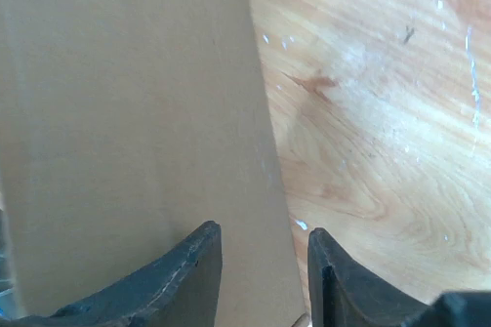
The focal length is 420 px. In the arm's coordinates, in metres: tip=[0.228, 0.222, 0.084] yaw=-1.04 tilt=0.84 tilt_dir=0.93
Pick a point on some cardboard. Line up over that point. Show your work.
Cardboard: pixel (109, 36)
Where the gripper would land: (323, 201)
Error right in the image ≈ -0.040 m
Error up in the image ≈ 0.066 m
Image right, in the arm's axes = (cos(yaw), sin(yaw)) = (cos(-1.04), sin(-1.04)) = (0.506, -0.862)
Image up, in the arm's axes = (-sin(yaw), cos(yaw)) = (0.862, 0.506)
Move = error right × image right + error up × image up = -0.040 × (0.506, -0.862) + 0.066 × (0.862, 0.506) = (0.037, 0.068) m
Goal = tip + move = (0.228, 0.222) + (0.037, 0.068) = (0.265, 0.290) m
Length of the move = √(0.037² + 0.068²) = 0.077 m
Lined up already (within 0.02 m)? 0.077 ≥ 0.02, so no
